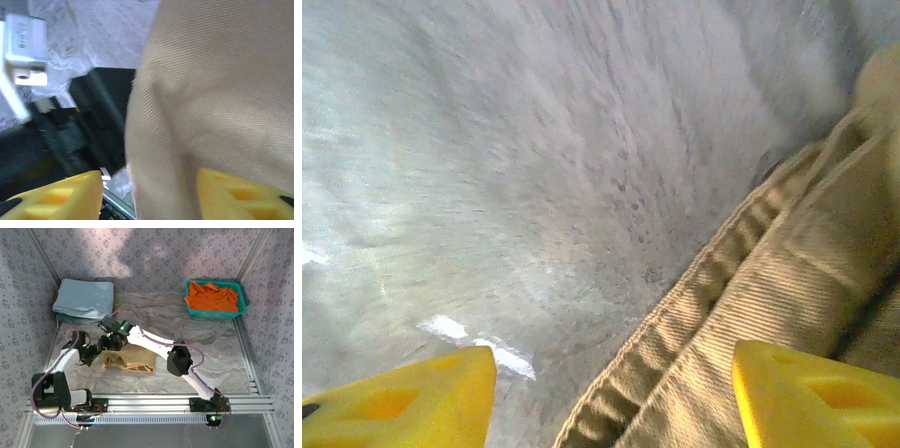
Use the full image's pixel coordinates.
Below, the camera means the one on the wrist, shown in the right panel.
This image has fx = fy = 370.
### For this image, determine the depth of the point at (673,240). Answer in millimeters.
It's about 129 mm away.

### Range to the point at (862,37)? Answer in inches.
Close to 5.2 in.

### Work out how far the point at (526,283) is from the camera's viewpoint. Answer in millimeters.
Close to 112 mm.

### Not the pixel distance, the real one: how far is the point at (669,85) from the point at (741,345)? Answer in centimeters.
approx 7.5 cm

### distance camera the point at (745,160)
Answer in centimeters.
13.0 cm or so.

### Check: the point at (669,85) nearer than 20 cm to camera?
yes

